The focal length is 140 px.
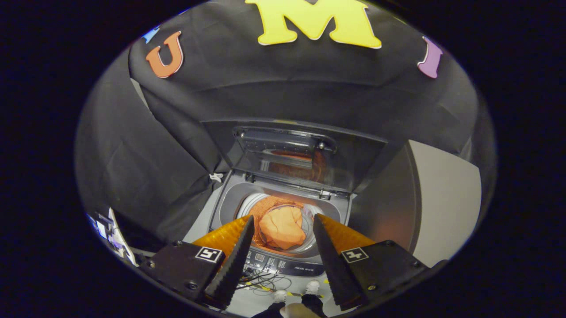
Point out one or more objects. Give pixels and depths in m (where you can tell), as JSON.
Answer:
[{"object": "orange garment", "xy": [281, 228]}, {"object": "top-loading washing machine", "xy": [230, 198], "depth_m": 0.376}, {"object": "control panel", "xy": [283, 265]}, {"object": "grey panel", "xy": [442, 203]}]

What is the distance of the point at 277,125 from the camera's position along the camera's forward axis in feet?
0.682

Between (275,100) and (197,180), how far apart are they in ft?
3.351

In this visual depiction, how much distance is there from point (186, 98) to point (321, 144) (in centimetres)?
74.0

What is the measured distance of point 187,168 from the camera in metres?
0.915

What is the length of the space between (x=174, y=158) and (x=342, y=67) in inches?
44.62

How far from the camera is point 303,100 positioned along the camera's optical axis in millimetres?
495

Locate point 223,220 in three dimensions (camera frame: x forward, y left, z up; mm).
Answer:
(329, 174, -186)

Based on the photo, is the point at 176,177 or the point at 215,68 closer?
the point at 215,68

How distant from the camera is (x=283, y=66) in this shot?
367mm

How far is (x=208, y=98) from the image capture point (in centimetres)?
53.5

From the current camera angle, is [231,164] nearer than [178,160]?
Yes

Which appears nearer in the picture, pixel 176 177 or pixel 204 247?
pixel 204 247

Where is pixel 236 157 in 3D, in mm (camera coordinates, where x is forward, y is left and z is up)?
(321, 119, 10)

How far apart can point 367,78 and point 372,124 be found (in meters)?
0.256

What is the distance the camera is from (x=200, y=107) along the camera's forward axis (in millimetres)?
586

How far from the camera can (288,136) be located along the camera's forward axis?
0.719 feet

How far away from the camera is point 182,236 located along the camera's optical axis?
3.469 feet
